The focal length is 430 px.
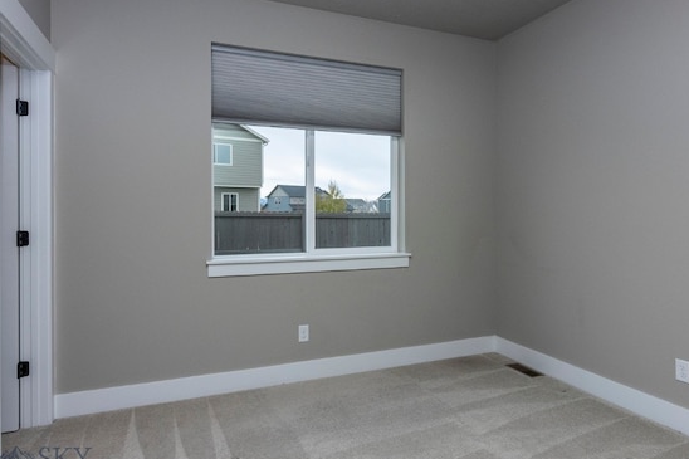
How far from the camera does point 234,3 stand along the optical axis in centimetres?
288

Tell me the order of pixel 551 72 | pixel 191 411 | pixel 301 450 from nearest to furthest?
pixel 301 450 → pixel 191 411 → pixel 551 72

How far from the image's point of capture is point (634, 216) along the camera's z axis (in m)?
2.64

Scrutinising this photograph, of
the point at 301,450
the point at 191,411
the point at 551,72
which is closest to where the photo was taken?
the point at 301,450

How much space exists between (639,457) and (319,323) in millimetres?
1991

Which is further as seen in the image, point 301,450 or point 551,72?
point 551,72

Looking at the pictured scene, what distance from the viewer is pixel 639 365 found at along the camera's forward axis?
2.63 metres

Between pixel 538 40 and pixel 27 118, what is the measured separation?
3.48 meters

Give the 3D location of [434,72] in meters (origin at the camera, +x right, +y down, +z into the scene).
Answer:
(0.73, -1.28, 3.49)

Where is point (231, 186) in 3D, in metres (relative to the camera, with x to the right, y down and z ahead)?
(-0.80, -0.30, 3.04)

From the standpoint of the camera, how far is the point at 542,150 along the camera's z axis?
327 cm

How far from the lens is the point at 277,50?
300 cm

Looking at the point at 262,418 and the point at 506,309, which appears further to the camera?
the point at 506,309

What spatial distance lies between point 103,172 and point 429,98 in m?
2.44

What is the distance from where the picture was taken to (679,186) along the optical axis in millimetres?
2402

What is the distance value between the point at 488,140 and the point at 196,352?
2869mm

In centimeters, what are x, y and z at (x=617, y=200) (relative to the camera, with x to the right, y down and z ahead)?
(173, -18, 273)

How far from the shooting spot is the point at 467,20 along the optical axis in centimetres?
328

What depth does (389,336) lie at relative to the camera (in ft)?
11.2

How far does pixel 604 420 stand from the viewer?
2534 mm

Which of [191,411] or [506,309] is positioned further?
[506,309]

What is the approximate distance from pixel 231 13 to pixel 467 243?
2522 millimetres

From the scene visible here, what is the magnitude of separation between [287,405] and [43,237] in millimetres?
1758
